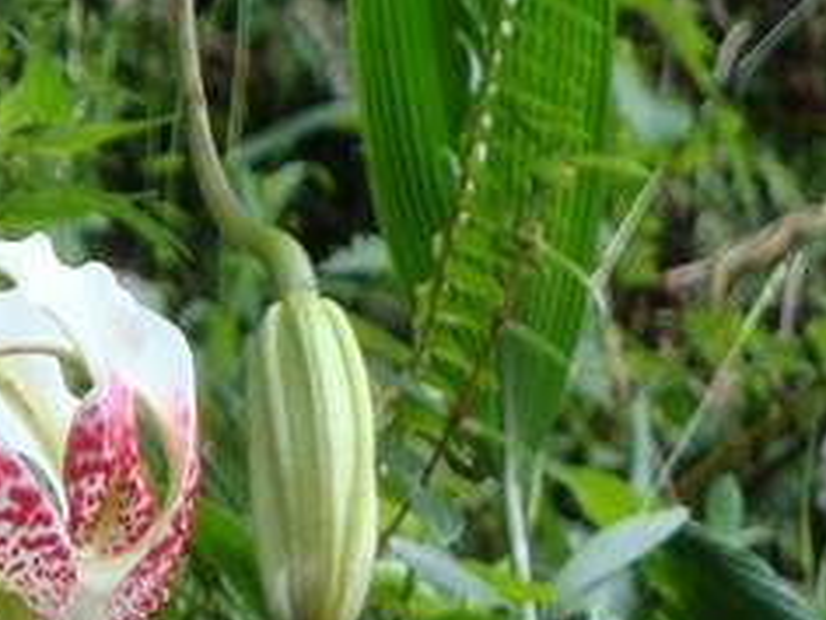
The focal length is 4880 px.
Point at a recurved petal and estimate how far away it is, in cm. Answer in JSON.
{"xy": [103, 422], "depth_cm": 85.3}
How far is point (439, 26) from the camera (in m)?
1.069
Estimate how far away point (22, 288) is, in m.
0.834
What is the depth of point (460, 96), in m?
1.067
